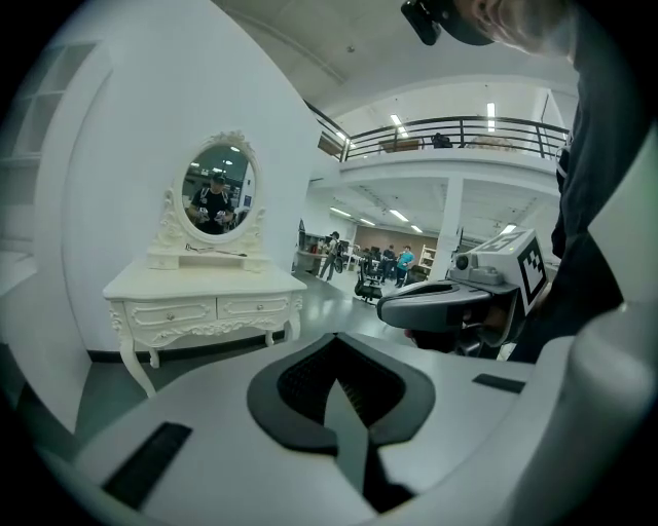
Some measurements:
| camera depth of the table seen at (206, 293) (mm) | 527 |
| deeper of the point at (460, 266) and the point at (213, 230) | point at (213, 230) |
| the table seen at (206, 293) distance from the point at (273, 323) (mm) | 387 |
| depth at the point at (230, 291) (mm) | 603 |
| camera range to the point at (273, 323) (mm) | 786 |
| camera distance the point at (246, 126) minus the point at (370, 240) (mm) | -3409 |
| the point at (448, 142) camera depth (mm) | 1737 |
